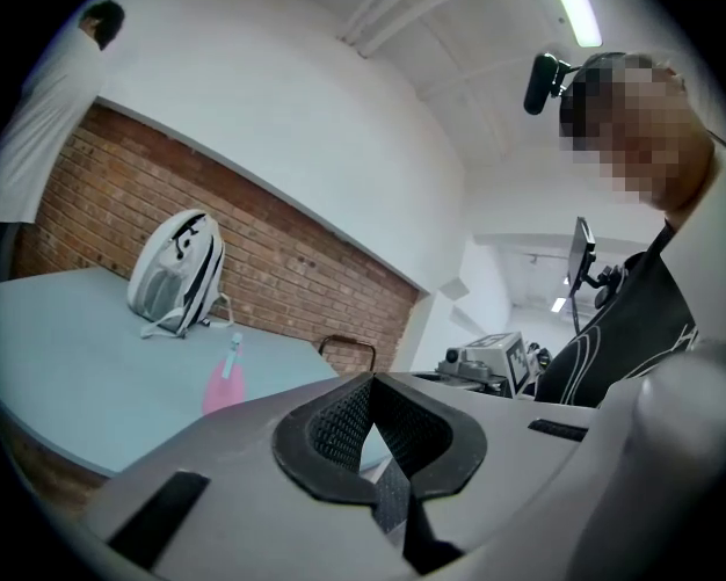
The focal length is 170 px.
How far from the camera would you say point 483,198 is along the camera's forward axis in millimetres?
1528

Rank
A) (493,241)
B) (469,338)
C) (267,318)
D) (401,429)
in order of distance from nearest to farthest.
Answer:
1. (401,429)
2. (267,318)
3. (493,241)
4. (469,338)

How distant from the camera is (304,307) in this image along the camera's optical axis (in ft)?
3.339

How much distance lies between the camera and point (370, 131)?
92.4 centimetres

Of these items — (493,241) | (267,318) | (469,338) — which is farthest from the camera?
(469,338)

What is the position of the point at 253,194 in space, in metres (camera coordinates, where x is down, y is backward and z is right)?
(-0.485, -0.740, -0.558)

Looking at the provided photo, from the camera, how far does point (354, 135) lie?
0.868m

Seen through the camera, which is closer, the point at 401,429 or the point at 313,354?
the point at 401,429

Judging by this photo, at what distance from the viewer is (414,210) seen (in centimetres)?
125.8

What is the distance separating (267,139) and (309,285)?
2.638 feet

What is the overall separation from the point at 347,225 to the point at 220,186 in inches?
27.22

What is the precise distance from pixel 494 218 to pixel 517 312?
445.4 cm

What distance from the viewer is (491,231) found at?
139.0cm

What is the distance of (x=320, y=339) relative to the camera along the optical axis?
1111mm

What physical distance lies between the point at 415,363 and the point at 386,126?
1.966m

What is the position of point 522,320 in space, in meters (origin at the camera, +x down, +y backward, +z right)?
(0.893, -3.943, 4.592)

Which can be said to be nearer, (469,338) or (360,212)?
(360,212)

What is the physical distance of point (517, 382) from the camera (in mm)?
146

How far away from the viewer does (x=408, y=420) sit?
0.073m

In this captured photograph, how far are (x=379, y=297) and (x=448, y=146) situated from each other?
184.2 centimetres

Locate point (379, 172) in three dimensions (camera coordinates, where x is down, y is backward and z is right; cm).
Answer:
(-78.4, -102.1, 10.7)

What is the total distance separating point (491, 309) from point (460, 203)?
2246 mm

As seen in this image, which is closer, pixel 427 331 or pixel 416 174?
pixel 416 174
